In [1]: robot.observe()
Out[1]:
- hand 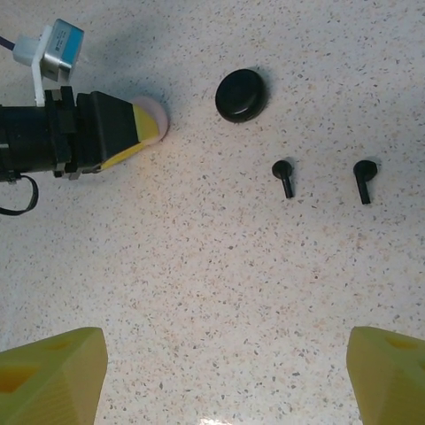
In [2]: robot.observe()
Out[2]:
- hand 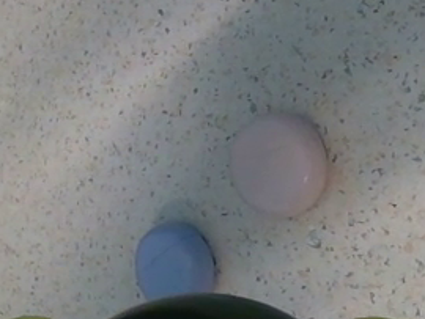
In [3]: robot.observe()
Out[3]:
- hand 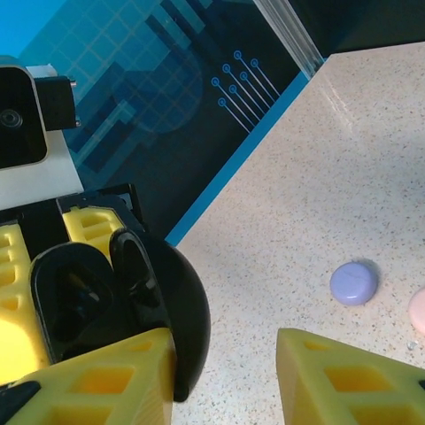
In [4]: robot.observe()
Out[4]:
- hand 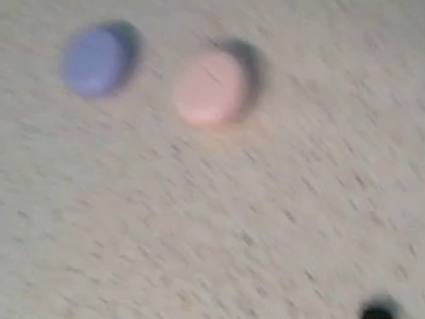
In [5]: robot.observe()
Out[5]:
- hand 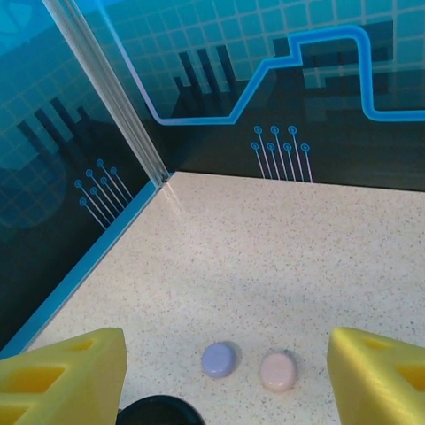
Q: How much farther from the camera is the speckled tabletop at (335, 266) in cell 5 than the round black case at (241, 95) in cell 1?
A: 25.2 cm
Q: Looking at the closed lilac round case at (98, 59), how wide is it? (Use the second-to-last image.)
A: Approx. 4.7 cm
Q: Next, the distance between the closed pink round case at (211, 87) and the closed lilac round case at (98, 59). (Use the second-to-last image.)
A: Approx. 8.6 cm
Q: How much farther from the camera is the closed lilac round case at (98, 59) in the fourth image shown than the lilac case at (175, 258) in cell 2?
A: 7.2 cm
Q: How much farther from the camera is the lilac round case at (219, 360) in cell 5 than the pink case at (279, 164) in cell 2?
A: 20.7 cm
